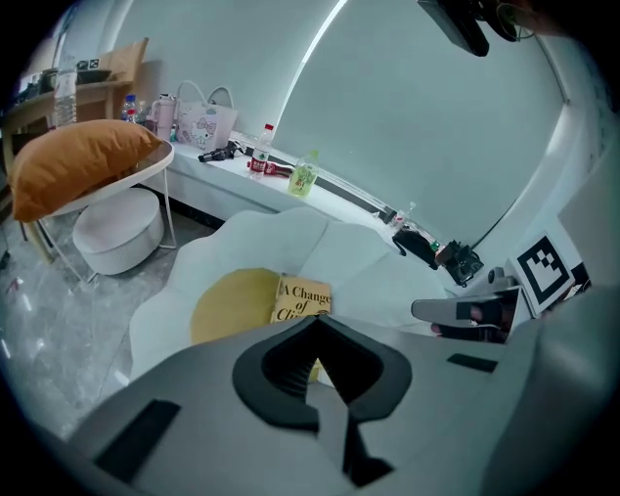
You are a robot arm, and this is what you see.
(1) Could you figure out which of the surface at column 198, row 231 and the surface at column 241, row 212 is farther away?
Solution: The surface at column 198, row 231
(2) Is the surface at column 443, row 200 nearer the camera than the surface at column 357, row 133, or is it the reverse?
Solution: The surface at column 357, row 133
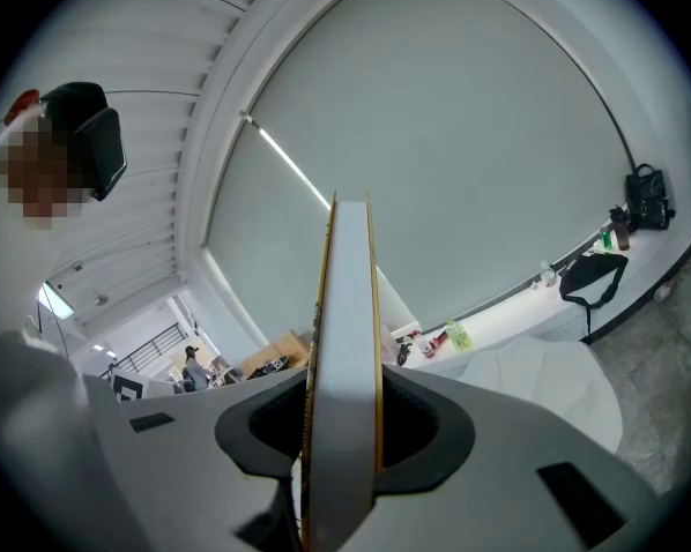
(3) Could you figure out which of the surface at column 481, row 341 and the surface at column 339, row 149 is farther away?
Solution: The surface at column 339, row 149
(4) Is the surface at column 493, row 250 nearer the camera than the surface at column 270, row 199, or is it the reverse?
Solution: The surface at column 493, row 250
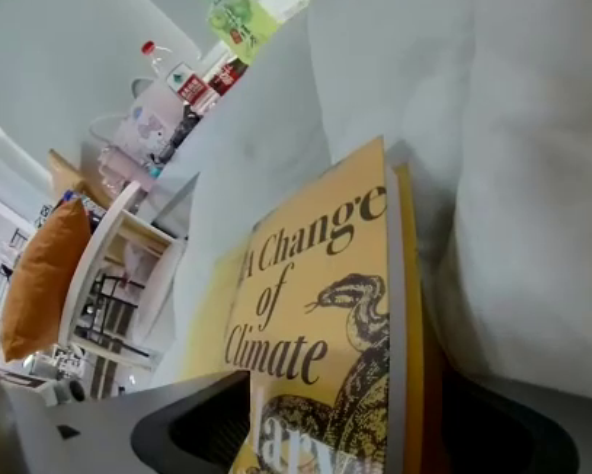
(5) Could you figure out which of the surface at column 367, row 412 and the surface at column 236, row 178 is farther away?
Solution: The surface at column 236, row 178
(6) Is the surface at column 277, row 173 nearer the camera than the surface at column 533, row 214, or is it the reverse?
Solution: The surface at column 533, row 214
